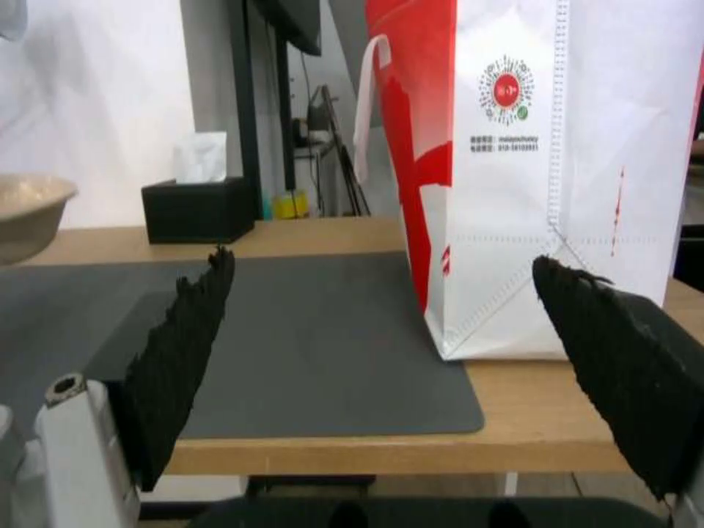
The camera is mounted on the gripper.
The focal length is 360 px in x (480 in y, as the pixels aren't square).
Prompt: Please report the distance between the lens and the takeout bag seen at (x=550, y=183).
Response: Its depth is about 32 cm.

Prompt: How long would a straight line from pixel (x=283, y=96) to the takeout bag seen at (x=550, y=183) be?
Response: They're about 130 cm apart.

Prompt: i need the depth for pixel (x=283, y=96)
Response: The depth is 145 cm.

